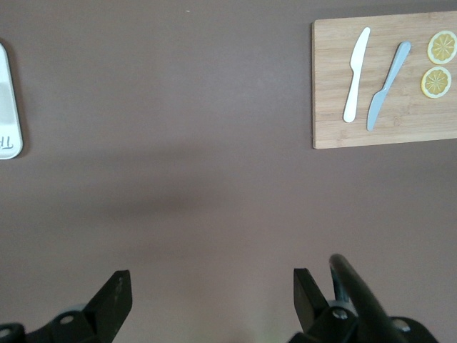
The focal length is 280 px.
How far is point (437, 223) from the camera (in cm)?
61.4
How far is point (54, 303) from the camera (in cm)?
60.6
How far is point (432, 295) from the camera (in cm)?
65.5
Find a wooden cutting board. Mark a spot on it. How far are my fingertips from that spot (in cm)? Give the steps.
Where the fingertips would meet: pixel (211, 273), depth ≈ 16.4 cm
Wooden cutting board: pixel (410, 117), depth ≈ 55.0 cm
Ahead = object depth − fingertip depth = 55.0 − 16.4 = 38.6 cm
Right of the fingertips ≈ 37.3 cm
Down from the fingertips ≈ -17.1 cm
Distance = √(ahead² + right² + down²) = √(38.6² + 37.3² + (-17.1)²) = 56.3 cm
